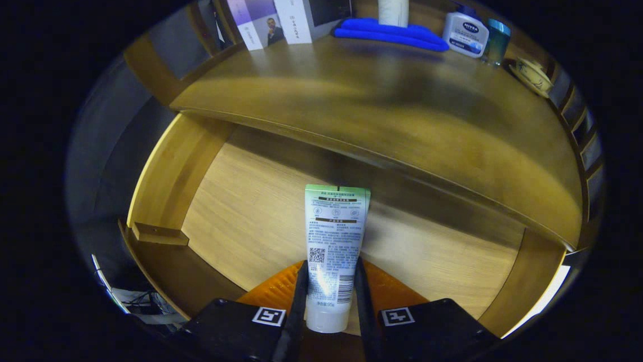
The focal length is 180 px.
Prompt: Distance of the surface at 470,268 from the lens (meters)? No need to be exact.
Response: approximately 0.14 m

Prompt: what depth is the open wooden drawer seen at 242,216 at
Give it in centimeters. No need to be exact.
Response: approximately 22 cm

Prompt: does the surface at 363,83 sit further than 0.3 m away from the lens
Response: no

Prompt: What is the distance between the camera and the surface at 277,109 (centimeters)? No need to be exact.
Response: approximately 11 cm

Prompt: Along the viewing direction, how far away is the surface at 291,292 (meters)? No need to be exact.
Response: approximately 0.09 m

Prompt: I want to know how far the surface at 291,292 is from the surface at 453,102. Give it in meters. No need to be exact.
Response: approximately 0.18 m

